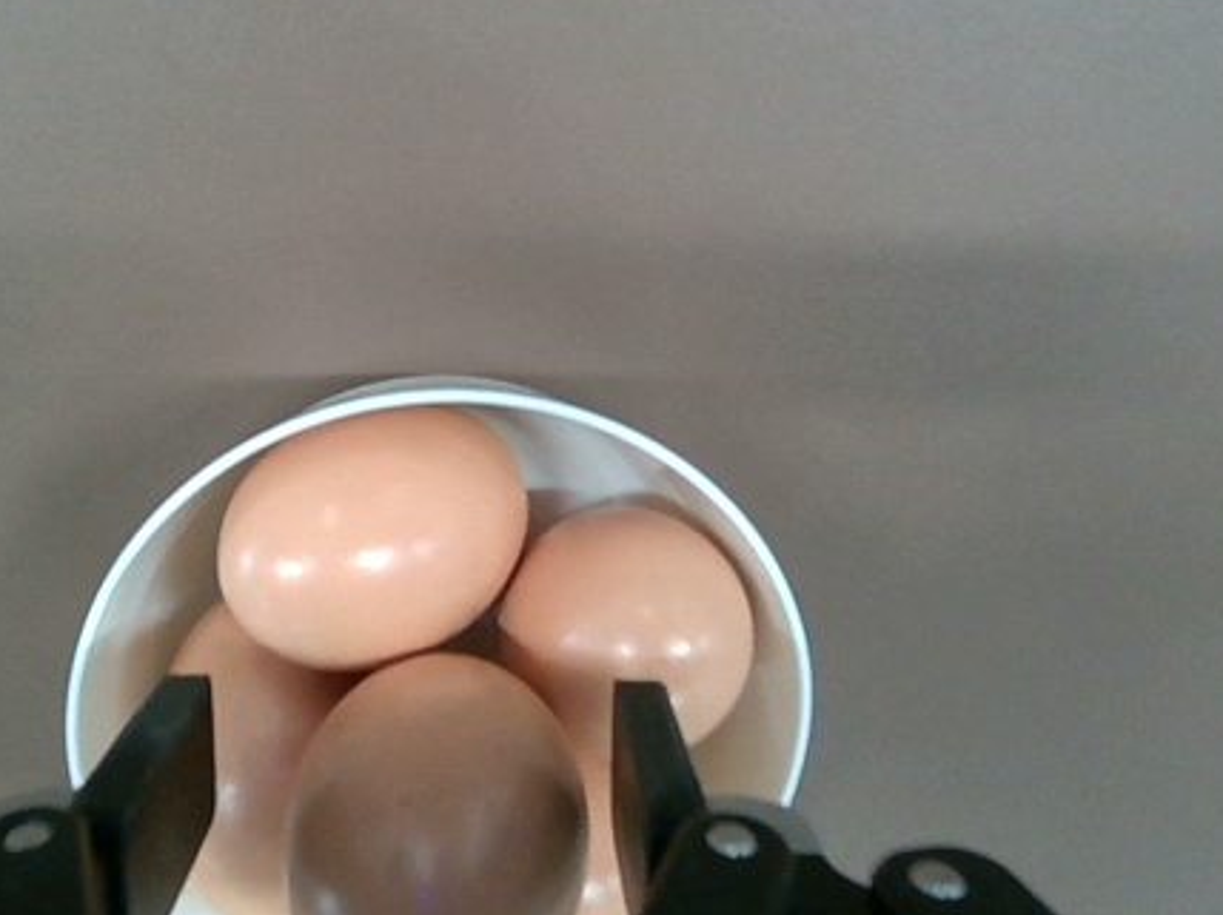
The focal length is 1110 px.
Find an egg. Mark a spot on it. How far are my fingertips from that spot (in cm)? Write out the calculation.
Where the fingertips would meet: pixel (418, 734), depth ≈ 16.4 cm
Egg: pixel (374, 528), depth ≈ 16.4 cm
Forward = object depth - fingertip depth = 16.4 - 16.4 = 0.0 cm
Right of the fingertips ≈ -0.6 cm
Down from the fingertips ≈ -3.1 cm
Total distance = √(forward² + right² + down²) = √(0.0² + (-0.6)² + (-3.1)²) = 3.2 cm
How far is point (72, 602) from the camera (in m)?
0.214
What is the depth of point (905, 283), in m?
0.211
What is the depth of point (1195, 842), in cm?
25.0
